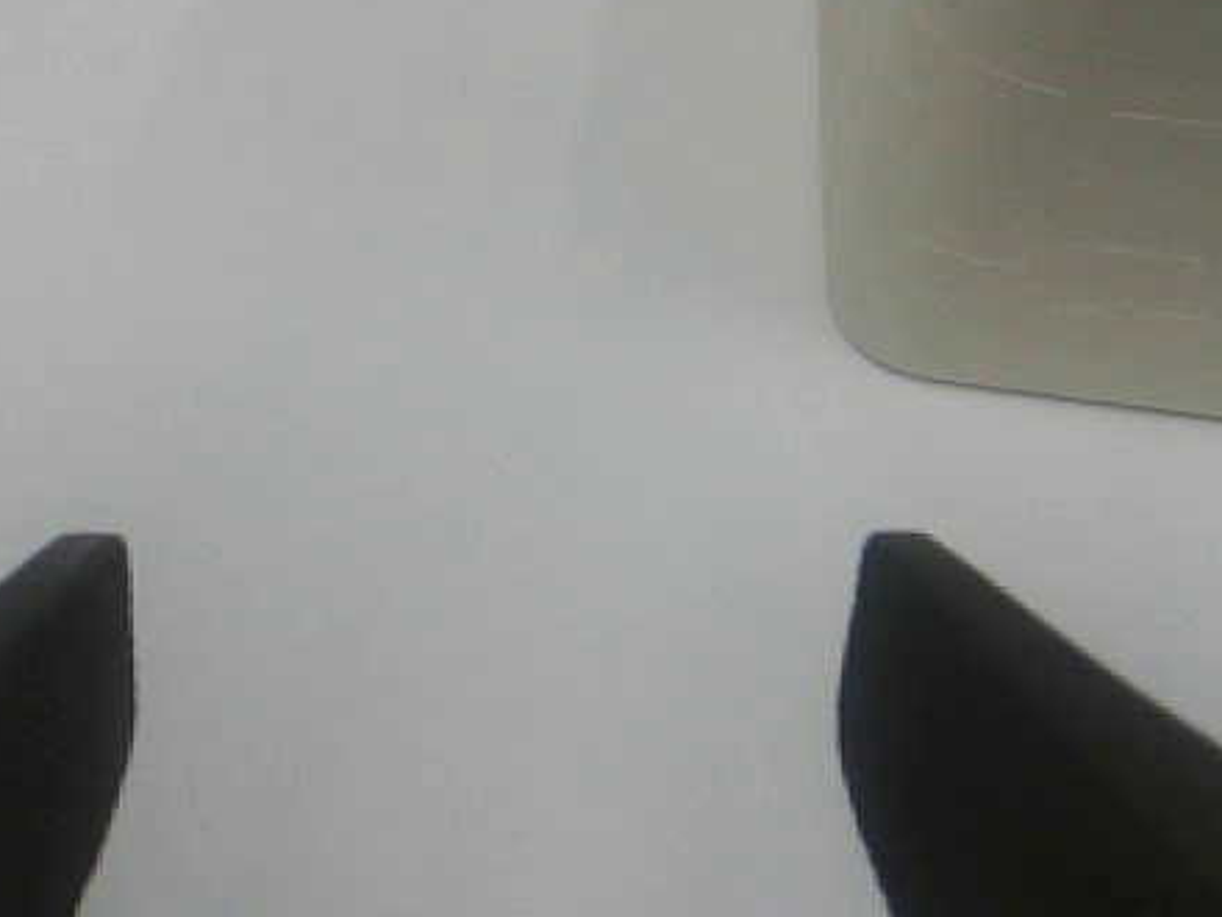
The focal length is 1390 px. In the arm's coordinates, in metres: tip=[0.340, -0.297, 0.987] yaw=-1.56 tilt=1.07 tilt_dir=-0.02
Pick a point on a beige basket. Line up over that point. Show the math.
Beige basket: pixel (1098, 123)
Spot straight below the gripper: below the image
Gap right in the image ≈ 0.160 m
Gap up in the image ≈ 0.194 m
Image right, in the arm's axes = (cos(yaw), sin(yaw)) = (cos(-1.56), sin(-1.56)) = (0.011, -1.000)
Image up, in the arm's axes = (-sin(yaw), cos(yaw)) = (1.000, 0.011)
Move = gap right × image right + gap up × image up = 0.160 × (0.011, -1.000) + 0.194 × (1.000, 0.011) = (0.196, -0.158) m
New position = tip + move = (0.340, -0.297) + (0.196, -0.158) = (0.536, -0.455) m
Distance to move = √(0.196² + (-0.158)²) = 0.252 m
Already lined up (within 0.02 m)? 0.252 ≥ 0.02, so no
